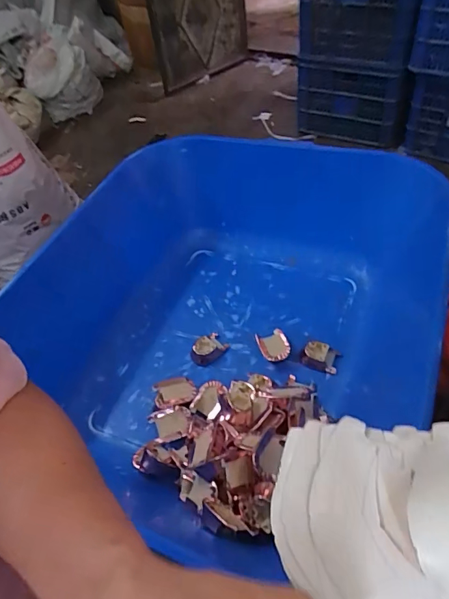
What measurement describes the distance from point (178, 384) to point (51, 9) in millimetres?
2479

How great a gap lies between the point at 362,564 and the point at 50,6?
2763 millimetres

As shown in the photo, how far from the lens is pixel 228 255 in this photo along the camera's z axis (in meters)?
0.796

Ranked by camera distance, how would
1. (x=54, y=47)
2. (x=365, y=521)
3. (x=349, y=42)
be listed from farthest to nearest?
1. (x=54, y=47)
2. (x=349, y=42)
3. (x=365, y=521)

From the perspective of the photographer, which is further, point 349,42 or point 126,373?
point 349,42

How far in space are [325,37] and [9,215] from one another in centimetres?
126.0

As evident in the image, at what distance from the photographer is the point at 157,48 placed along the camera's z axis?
2.020 meters

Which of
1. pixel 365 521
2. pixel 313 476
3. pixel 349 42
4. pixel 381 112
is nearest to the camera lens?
pixel 365 521

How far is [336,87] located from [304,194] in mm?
1182

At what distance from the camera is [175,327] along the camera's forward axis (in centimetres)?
72.0

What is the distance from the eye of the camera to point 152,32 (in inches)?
77.42

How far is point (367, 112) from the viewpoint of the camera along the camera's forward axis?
5.910 feet

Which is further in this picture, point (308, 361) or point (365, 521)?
point (308, 361)

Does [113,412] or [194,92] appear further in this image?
[194,92]

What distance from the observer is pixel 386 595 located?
22.5 cm

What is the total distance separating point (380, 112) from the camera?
5.830 feet

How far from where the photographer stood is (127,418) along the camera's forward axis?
614mm

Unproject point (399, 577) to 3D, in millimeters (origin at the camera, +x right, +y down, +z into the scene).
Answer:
(89, 141, 225)

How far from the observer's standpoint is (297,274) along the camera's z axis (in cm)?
75.9

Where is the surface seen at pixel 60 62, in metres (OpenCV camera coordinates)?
(-0.735, -1.057, 1.983)

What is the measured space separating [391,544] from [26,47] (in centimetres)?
248.1

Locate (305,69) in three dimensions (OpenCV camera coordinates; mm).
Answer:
(321, -909, 1757)

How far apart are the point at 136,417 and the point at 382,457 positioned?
16.39 inches
